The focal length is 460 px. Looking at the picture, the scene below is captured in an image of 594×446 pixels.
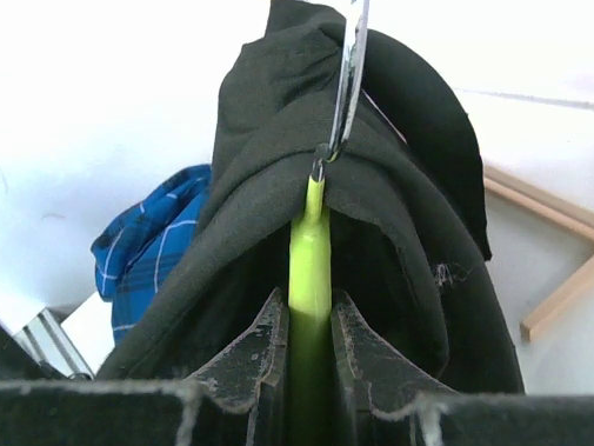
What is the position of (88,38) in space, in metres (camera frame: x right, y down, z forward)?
(-0.319, -0.283, 0.729)

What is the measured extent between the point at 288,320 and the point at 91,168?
2.511 feet

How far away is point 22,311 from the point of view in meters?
0.784

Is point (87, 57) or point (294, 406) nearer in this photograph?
point (294, 406)

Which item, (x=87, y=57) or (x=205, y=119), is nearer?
(x=87, y=57)

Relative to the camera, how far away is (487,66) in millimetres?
741

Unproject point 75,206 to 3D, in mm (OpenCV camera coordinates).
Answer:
(-373, -27, 790)

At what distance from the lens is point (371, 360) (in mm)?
87

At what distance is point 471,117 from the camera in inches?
28.35

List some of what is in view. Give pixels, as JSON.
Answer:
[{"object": "hook", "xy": [351, 58]}]

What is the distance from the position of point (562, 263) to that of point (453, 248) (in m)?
0.401

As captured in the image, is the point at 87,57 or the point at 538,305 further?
the point at 87,57

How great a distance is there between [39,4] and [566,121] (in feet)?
2.504

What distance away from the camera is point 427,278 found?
143 millimetres

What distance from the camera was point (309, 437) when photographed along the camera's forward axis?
10.1 cm

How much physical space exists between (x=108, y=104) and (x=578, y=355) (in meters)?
0.751

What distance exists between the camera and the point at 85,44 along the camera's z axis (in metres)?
0.729

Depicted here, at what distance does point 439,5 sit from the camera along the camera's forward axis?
28.67 inches
